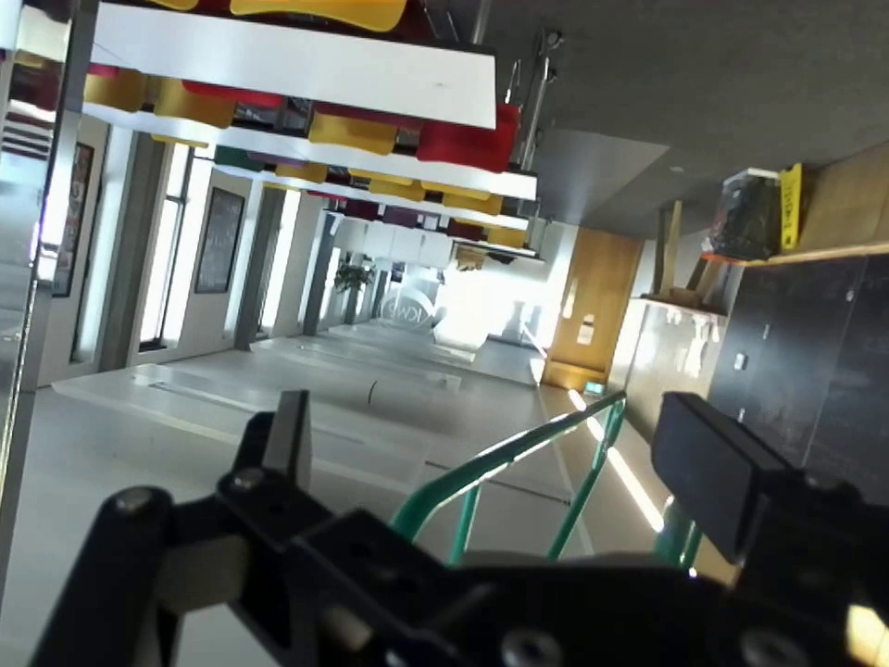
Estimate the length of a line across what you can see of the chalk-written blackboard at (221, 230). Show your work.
Physical span ~ 112.2 cm
Endpoints: (211, 293), (229, 191)
Apparent span = sqrt((229 - 211)**2 + (293 - 191)**2) = 104 px
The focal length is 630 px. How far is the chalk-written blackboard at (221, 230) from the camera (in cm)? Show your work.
Depth = focal length * physical span / apparent span = 630 * 112.2 / 104 = 679.7 cm
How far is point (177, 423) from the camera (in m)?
4.814
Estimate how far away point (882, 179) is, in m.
3.650
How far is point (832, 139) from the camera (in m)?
3.804
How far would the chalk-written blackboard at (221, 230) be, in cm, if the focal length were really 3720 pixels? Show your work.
Depth = focal length * physical span / apparent span = 3720 * 112.2 / 104 = 4013.3 cm
